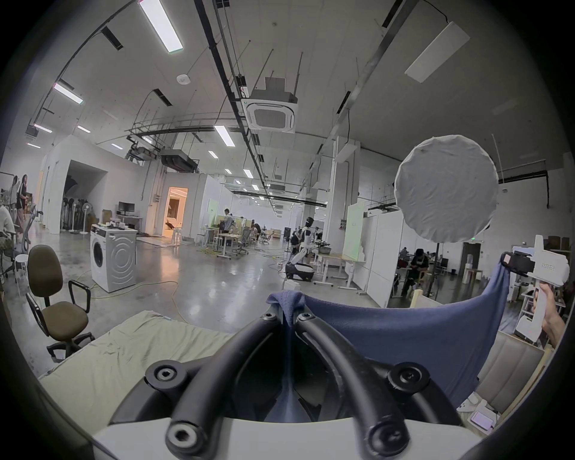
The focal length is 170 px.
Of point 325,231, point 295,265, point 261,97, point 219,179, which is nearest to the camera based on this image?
point 261,97

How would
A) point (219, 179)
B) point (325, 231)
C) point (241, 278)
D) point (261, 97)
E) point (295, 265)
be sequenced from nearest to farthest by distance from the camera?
point (261, 97)
point (241, 278)
point (295, 265)
point (325, 231)
point (219, 179)

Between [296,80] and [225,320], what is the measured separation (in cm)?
549.3

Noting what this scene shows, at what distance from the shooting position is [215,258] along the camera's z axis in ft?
16.182

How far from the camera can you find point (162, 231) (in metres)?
6.031

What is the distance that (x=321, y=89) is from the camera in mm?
3711

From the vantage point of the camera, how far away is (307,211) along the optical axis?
7517 mm

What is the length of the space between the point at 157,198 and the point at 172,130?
3.311 metres

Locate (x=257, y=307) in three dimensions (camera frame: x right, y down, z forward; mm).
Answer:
(-454, 1154, 2388)

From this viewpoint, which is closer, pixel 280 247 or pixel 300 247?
pixel 300 247

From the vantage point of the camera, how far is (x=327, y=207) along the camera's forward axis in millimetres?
6293

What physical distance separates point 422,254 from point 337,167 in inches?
168.14

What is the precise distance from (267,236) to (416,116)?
725.3cm

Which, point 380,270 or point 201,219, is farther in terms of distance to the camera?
point 201,219

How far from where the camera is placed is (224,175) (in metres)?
7.306

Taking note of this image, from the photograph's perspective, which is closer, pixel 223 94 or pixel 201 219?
pixel 223 94

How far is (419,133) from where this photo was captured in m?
4.051

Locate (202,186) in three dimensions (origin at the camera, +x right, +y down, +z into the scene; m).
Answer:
(-3.557, -1.848, 6.448)

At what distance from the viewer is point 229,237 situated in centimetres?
571.4

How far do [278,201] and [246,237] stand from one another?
236.6 cm

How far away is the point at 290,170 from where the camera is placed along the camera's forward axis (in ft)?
26.766

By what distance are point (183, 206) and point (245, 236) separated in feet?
10.405

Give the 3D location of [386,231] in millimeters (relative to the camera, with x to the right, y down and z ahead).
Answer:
(1902, 12, 2940)
